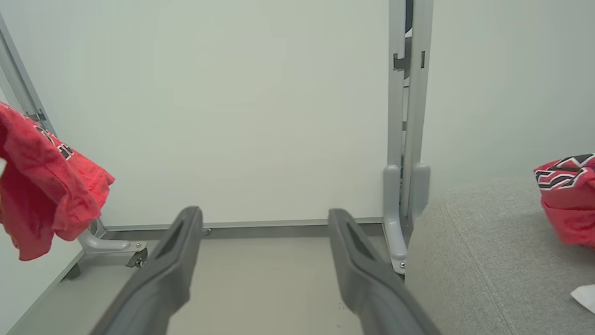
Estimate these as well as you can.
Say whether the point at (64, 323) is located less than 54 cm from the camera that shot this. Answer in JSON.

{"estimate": false}

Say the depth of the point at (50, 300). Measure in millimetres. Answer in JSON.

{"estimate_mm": 832}

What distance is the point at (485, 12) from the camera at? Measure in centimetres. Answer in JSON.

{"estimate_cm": 69.1}

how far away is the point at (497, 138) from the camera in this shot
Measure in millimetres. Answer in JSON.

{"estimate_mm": 795}

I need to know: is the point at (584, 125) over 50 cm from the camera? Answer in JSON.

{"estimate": true}

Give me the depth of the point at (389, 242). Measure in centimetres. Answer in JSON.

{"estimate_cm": 81.8}

